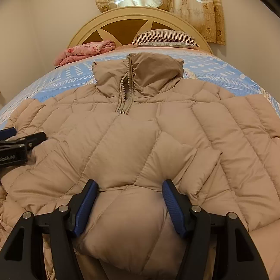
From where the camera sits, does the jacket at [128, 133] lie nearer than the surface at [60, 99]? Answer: Yes
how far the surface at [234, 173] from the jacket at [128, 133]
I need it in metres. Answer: It comes to 0.111 m.
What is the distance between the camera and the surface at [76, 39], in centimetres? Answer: 124.1 cm, roughly.
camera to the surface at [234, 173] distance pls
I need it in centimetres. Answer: Somewhere near 9.7 cm.
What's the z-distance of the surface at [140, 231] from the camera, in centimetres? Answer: About 7.1 cm from the camera.
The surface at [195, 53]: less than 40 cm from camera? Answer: No
